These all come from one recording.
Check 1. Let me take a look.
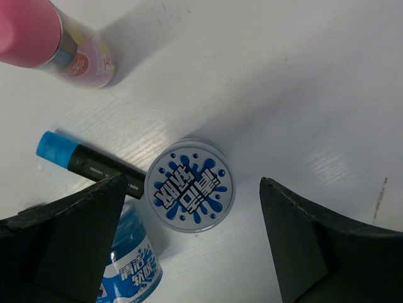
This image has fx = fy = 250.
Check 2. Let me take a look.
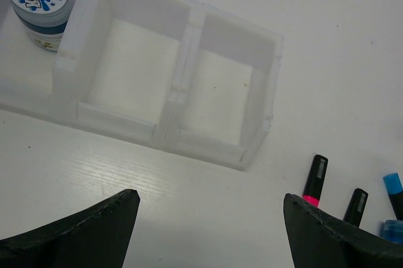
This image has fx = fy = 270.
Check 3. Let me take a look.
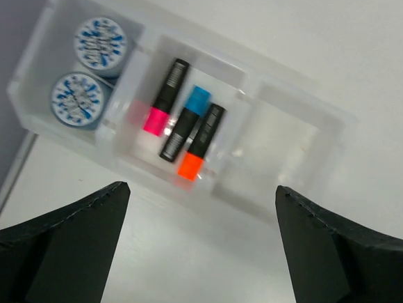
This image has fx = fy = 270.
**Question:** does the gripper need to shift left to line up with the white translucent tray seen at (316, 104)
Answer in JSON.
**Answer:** {"answer": false}

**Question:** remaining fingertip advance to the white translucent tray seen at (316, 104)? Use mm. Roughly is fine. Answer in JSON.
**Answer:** {"answer_mm": 152}

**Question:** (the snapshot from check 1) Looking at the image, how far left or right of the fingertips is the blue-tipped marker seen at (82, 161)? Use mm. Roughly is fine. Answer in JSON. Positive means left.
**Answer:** {"left_mm": 104}

